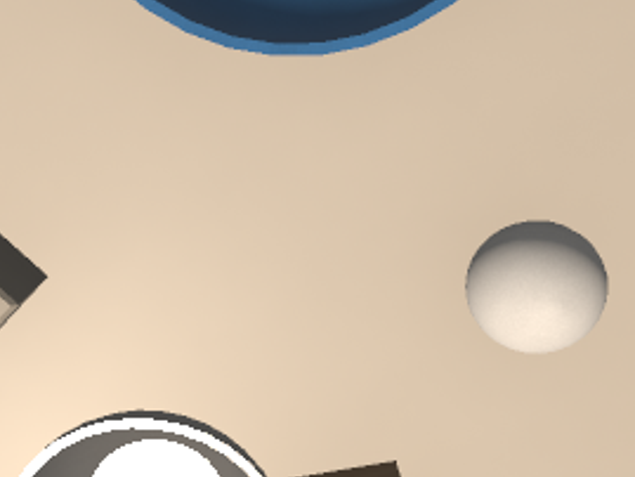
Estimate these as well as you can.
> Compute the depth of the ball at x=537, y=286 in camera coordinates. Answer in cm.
It's roughly 21.8 centimeters from the lens.
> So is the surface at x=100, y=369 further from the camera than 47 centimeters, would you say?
No.
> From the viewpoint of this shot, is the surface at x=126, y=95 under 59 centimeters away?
Yes.
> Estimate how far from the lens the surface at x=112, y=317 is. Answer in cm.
Close to 25.2 centimeters.
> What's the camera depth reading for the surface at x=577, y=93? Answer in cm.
It's roughly 24.6 centimeters from the lens.
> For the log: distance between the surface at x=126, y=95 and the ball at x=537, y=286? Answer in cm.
~13.5 centimeters
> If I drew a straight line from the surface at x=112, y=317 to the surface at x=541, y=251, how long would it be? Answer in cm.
13.7 centimeters
